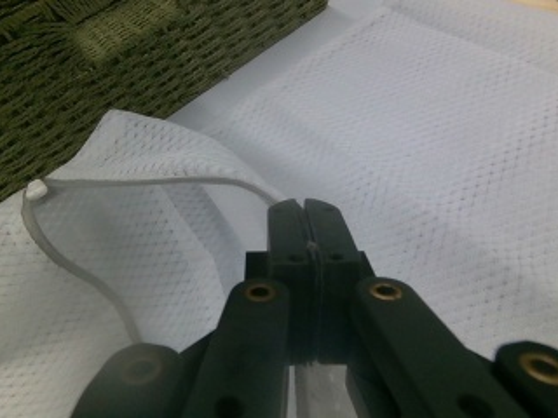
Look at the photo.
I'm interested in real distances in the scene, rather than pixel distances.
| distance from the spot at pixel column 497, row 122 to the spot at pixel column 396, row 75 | 8.7 cm. |
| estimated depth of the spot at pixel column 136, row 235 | 19.9 cm. |
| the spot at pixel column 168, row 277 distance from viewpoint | 21.4 cm. |
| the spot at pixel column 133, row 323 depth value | 20.7 cm. |
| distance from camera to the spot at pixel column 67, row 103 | 28.6 cm. |
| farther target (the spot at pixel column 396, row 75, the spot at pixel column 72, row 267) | The spot at pixel column 396, row 75. |
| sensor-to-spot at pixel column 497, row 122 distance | 26.2 cm. |
